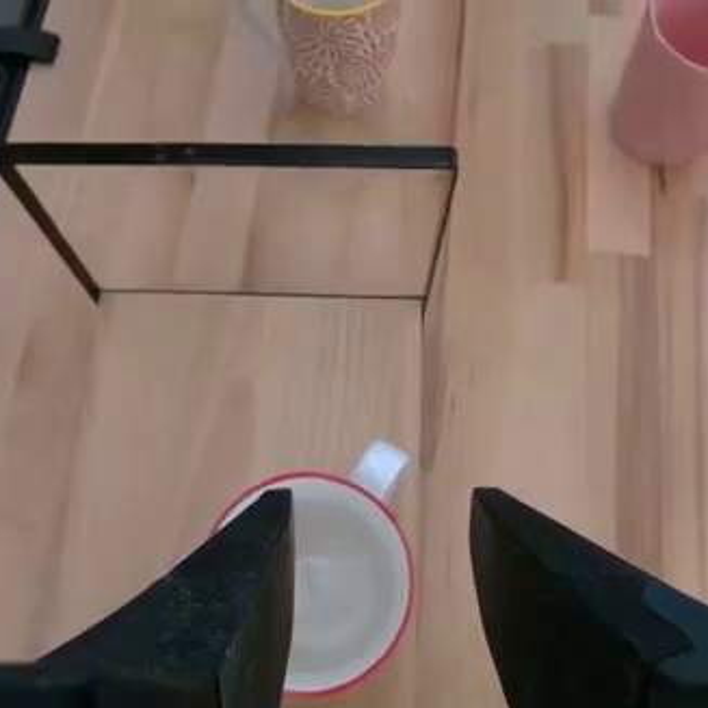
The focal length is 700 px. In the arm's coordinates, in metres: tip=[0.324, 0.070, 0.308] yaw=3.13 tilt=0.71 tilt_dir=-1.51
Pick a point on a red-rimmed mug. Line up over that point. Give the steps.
Red-rimmed mug: pixel (319, 583)
Spot straight below the gripper: (374, 593)
Error right in the image ≈ -0.023 m
Error up in the image ≈ 0.005 m
Image right, in the arm's axes = (cos(yaw), sin(yaw)) = (cos(3.13), sin(3.13)) = (-1.000, 0.012)
Image up, in the arm's axes = (-sin(yaw), cos(yaw)) = (-0.012, -1.000)
Move = error right × image right + error up × image up = -0.023 × (-1.000, 0.012) + 0.005 × (-0.012, -1.000) = (0.023, -0.005) m
Target = tip + move = (0.324, 0.070) + (0.023, -0.005) = (0.347, 0.065) m
Distance to move = √(0.023² + (-0.005)²) = 0.024 m
Lined up before the move (within 0.02 m)? 0.024 ≥ 0.02, so no
